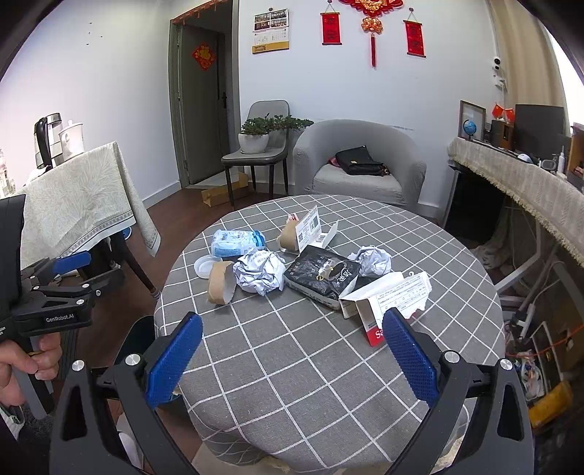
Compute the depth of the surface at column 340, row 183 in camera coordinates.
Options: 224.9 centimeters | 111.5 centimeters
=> 111.5 centimeters
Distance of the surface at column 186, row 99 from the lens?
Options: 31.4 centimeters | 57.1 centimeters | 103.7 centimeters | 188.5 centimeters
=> 188.5 centimeters
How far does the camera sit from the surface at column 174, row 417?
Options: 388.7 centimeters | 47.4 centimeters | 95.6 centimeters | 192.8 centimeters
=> 47.4 centimeters
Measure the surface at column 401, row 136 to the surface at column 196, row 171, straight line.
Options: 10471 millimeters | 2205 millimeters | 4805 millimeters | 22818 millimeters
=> 2205 millimeters
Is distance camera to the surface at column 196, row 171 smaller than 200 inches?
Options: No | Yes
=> Yes
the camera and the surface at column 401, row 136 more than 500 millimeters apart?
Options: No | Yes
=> Yes
